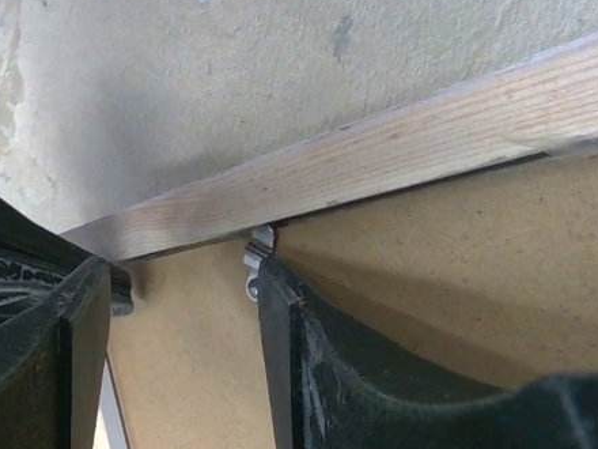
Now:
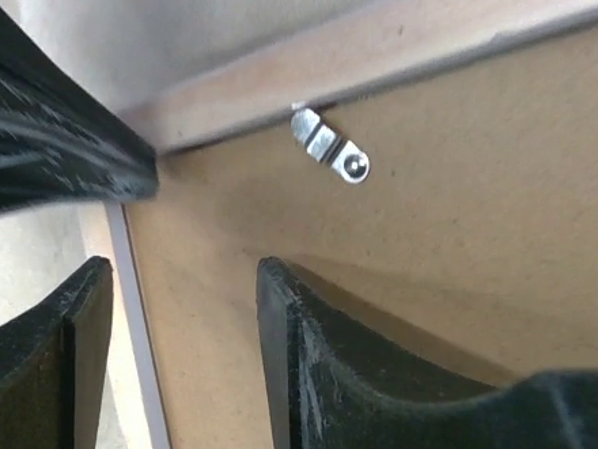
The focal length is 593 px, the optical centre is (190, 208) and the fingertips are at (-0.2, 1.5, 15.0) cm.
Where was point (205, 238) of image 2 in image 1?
[166, 338]
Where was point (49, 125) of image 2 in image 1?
[27, 281]
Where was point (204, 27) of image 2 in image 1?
[149, 149]
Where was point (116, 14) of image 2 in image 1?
[84, 129]
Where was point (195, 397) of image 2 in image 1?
out of view
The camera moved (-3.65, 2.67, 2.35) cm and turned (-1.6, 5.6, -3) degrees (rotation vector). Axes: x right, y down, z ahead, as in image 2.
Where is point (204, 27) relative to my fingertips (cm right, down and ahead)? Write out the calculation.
Match in image 1: (149, 149)
Lens distortion: small
Corrected for the turn = (149, 149) rotated by (1.6, -5.6, 3) degrees = (94, 128)
Disparity in x = 94 - 204 = -110 px
Pixels from centre = 94 - 190 = -96 px
Depth = (focal length * move right - pixels from centre * move ahead) / disparity = (593 * (-3.65) - (-96) * 2.35) / (-110) = (-2164.45 - (-225.6)) / (-110) = -1938.85 / (-110) = 17.6 cm
Right of the camera = (x - centre x) * depth / focal length = (204 - 190) * 17.6 / 593 = 0.4 cm
Down from the camera = (y - centre y) * depth / focal length = (27 - 208) * 17.6 / 593 = -5.4 cm
From the fingertips = (right, down, depth) - fingertips = (0.4, -5.4, 17.6) - (-0.2, 1.5, 15.0) = (0.6, -6.9, 2.6) cm
Between the fingers? no
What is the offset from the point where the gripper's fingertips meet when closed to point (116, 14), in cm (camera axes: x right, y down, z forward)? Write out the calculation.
Match in image 1: (84, 129)
Lens distortion: small
Corrected for the turn = (84, 129) rotated by (1.6, -5.6, 3) degrees = (27, 103)
Disparity in x = 27 - 116 = -89 px
Pixels from centre = 27 - 190 = -163 px
Depth = (focal length * move right - pixels from centre * move ahead) / disparity = (593 * (-3.65) - (-163) * 2.35) / (-89) = (-2164.45 - (-383.05)) / (-89) = -1781.4 / (-89) = 20.0 cm
Right of the camera = (x - centre x) * depth / focal length = (116 - 190) * 20.0 / 593 = -2.5 cm
Down from the camera = (y - centre y) * depth / focal length = (14 - 208) * 20.0 / 593 = -6.5 cm
From the fingertips = (right, down, depth) - fingertips = (-2.5, -6.5, 20.0) - (-0.2, 1.5, 15.0) = (-2.3, -8.0, 5.0) cm
Between the fingers? no
